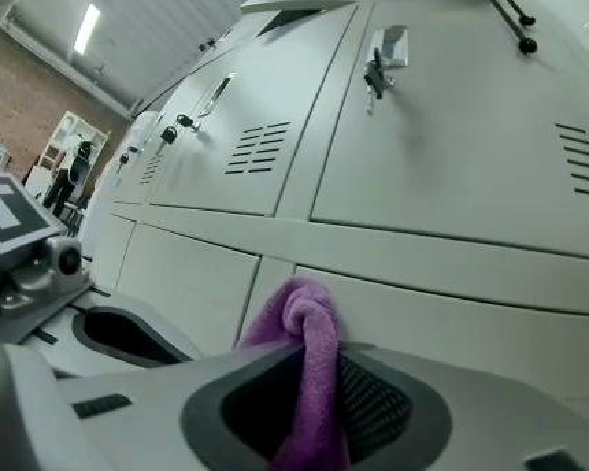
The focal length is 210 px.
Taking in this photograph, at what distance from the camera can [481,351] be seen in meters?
0.07

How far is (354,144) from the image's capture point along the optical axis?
143 mm

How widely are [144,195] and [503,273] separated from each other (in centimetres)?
45.5

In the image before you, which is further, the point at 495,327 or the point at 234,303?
the point at 234,303

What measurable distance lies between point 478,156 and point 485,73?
0.10 metres

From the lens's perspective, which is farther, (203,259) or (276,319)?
(203,259)

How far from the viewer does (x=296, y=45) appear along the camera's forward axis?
25.5 cm

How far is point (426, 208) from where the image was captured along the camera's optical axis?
10.4cm

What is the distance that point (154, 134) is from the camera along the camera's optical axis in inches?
17.79

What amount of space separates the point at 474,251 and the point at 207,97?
45.0 cm

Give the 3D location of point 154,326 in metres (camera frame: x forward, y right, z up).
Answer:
(0.123, -0.097, -0.061)

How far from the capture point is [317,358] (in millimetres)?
87

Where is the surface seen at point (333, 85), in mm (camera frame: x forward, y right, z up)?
(179, 35, 150)

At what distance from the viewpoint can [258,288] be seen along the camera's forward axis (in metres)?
0.14

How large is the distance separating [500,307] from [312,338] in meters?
0.10

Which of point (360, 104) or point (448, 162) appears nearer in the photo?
point (448, 162)

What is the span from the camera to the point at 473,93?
106 mm
